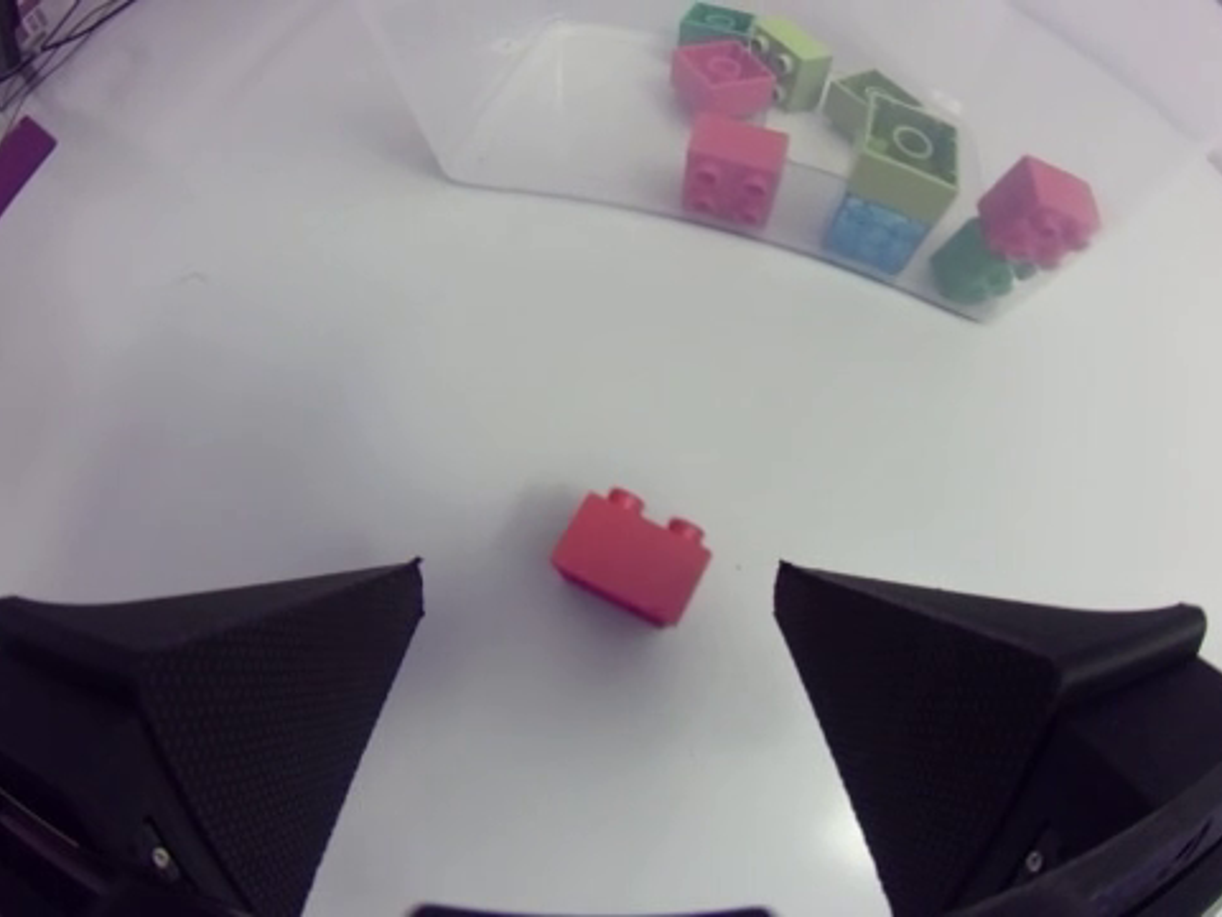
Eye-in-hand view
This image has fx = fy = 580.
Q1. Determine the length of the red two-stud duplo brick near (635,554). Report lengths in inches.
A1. around 1.2 inches

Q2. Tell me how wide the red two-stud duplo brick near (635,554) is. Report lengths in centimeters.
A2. around 2.0 centimeters

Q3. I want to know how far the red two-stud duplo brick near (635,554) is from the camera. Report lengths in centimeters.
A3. around 12.5 centimeters

